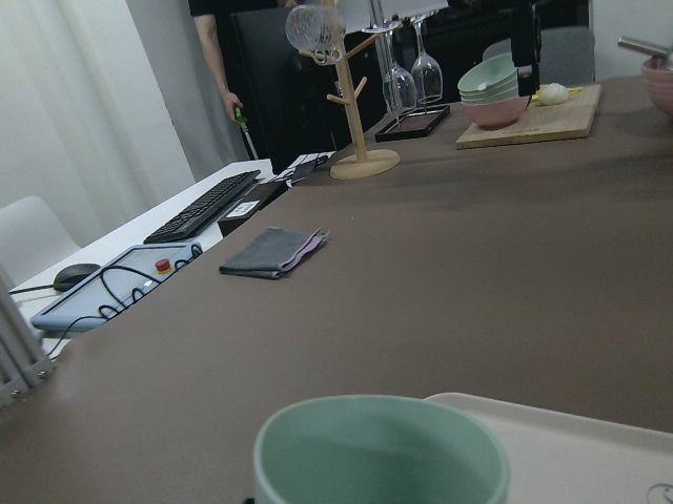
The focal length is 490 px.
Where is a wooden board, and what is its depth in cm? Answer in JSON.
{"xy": [564, 121], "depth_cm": 92.4}
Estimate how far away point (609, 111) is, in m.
0.965
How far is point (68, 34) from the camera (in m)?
2.186
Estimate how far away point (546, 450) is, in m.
0.329
